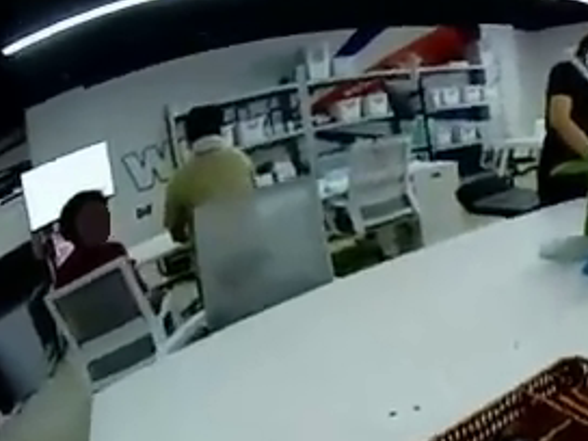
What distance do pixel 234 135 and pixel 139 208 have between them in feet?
4.140

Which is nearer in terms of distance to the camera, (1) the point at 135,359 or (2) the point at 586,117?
(2) the point at 586,117

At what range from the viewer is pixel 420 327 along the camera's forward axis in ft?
2.492

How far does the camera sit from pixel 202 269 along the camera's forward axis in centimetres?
153.6

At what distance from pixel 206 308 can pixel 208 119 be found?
1.185 m

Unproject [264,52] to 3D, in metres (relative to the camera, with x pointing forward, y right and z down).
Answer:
(5.000, -0.478, -1.906)

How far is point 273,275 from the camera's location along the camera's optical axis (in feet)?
4.940

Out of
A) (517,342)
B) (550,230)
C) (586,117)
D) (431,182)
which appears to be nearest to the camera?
(517,342)

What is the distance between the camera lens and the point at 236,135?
195.43 inches

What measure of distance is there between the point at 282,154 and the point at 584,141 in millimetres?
3934

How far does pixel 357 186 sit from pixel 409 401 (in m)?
2.459

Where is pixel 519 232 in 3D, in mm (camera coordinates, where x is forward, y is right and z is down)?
(1168, 630, 19)

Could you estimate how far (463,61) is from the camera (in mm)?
5555

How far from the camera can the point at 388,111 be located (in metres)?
5.202

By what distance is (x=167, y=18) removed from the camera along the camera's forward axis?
4.441 meters

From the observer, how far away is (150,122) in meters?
4.762

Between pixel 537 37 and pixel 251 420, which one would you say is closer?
pixel 251 420

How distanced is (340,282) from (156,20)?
439.7 cm

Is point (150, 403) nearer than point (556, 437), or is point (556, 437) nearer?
point (556, 437)

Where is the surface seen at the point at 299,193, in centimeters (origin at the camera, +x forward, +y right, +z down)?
(154.2, 1.5, -9.0)

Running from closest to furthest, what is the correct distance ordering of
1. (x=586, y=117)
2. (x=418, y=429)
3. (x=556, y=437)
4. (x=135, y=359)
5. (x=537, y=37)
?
1. (x=556, y=437)
2. (x=418, y=429)
3. (x=586, y=117)
4. (x=135, y=359)
5. (x=537, y=37)

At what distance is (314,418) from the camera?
0.592 metres

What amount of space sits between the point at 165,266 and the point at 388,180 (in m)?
1.772
